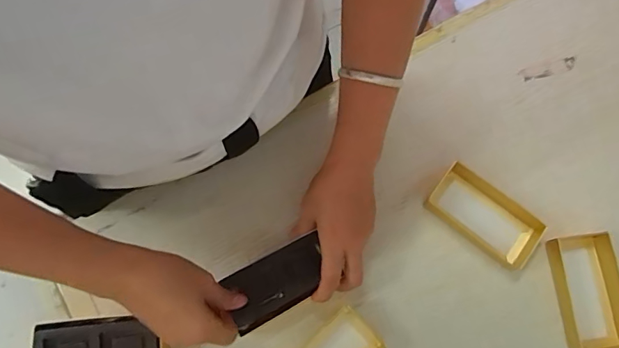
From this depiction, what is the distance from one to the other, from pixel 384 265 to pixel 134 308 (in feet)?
0.778

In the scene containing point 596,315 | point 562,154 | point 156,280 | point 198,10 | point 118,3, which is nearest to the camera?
point 118,3

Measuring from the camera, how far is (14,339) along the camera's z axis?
0.476 meters

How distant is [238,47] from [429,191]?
0.894 feet

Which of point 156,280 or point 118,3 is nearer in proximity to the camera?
point 118,3

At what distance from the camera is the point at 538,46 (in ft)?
1.710

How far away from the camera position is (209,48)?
28.8 cm

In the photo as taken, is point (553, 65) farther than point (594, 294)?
Yes

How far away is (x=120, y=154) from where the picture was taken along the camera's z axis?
12.15 inches

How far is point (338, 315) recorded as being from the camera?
17.86 inches

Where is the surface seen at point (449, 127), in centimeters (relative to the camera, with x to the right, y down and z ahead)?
(16.2, -5.4, 50.4)

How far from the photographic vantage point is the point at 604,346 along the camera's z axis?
0.430 meters

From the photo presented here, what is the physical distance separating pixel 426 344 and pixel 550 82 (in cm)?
33.4

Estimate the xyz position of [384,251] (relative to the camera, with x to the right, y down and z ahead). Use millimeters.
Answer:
(80, 82, 472)

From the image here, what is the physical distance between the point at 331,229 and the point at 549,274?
238mm

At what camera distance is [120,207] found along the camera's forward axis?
0.493 metres

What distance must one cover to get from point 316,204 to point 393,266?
11.5 cm

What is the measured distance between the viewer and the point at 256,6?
0.276m

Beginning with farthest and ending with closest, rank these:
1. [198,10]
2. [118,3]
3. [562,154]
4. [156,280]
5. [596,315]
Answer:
[562,154] > [596,315] > [156,280] > [198,10] > [118,3]

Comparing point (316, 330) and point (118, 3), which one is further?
point (316, 330)

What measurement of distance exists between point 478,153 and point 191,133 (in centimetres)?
32.0

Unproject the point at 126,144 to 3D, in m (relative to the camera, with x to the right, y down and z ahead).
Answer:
(-0.115, -0.019, 0.302)

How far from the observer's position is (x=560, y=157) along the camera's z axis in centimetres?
49.4
